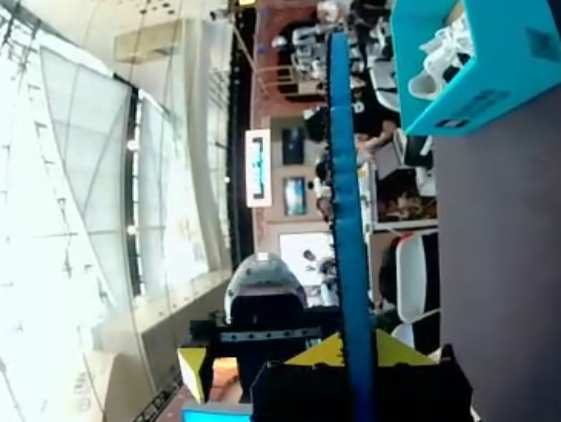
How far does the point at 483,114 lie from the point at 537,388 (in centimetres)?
46.9

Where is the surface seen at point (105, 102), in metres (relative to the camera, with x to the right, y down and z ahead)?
(-3.430, -1.957, 5.248)

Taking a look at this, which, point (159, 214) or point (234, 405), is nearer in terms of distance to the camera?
point (234, 405)

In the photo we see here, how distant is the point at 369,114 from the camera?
1.806 metres

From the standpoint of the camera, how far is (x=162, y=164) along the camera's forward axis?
624.7 cm

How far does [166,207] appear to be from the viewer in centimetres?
631.9

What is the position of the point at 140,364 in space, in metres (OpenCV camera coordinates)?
(-2.656, 2.626, 4.963)

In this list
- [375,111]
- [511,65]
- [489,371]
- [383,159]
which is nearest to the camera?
[511,65]

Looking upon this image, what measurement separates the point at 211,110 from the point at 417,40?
6.991 metres

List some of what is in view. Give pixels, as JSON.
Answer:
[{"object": "insole", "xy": [351, 250]}]

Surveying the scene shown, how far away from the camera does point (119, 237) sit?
5321mm

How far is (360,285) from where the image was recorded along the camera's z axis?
0.255ft

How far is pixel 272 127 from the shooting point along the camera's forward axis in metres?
6.949

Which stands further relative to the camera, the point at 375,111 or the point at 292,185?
the point at 292,185

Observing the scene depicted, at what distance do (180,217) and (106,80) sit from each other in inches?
125.57

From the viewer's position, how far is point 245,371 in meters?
0.261

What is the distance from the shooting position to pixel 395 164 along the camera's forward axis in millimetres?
2189

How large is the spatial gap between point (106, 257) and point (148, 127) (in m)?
2.622
